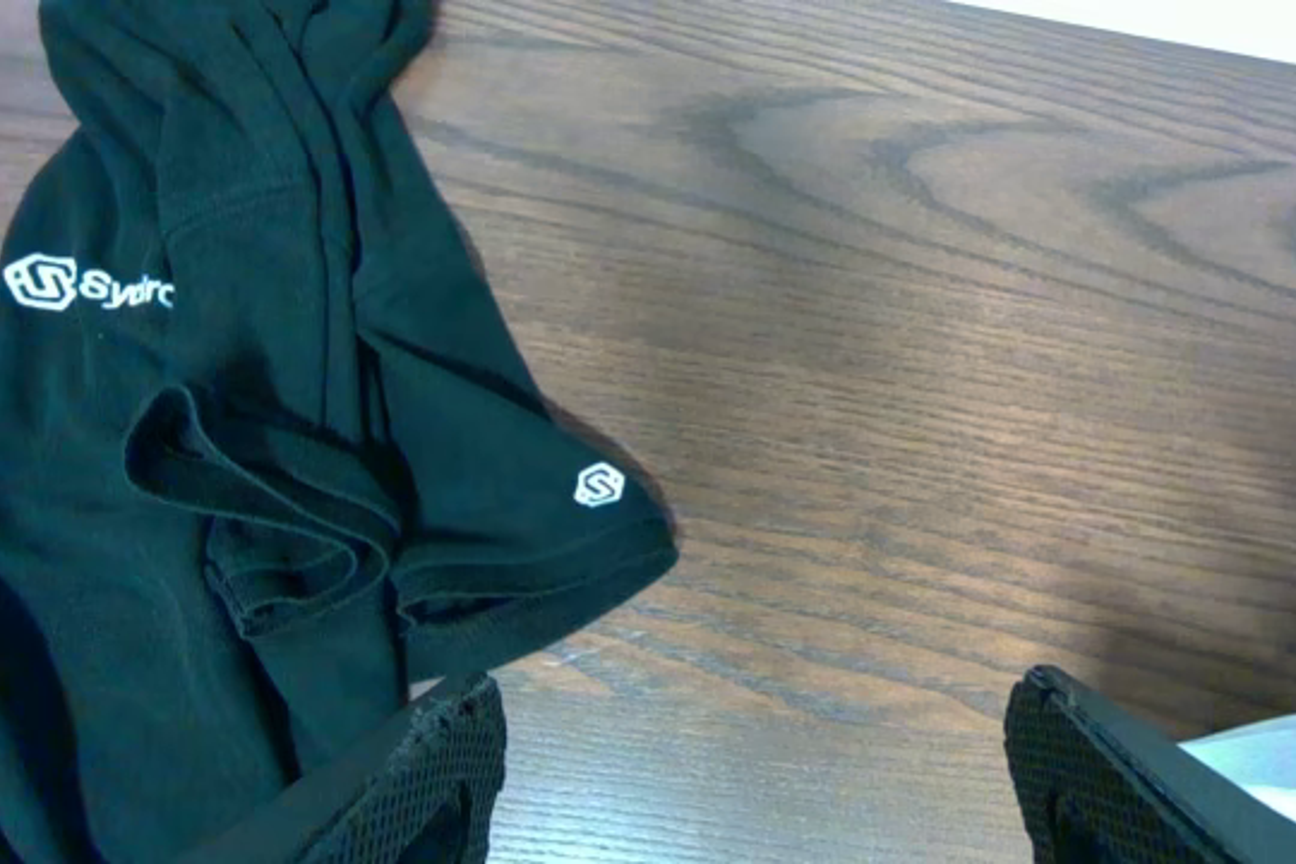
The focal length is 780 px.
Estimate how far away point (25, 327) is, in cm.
28.9
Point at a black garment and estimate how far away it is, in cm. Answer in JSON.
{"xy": [308, 524], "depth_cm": 25.9}
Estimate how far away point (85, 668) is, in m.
0.264
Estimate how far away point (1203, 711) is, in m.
0.315
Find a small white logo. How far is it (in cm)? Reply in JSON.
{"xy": [46, 289], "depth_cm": 29.3}
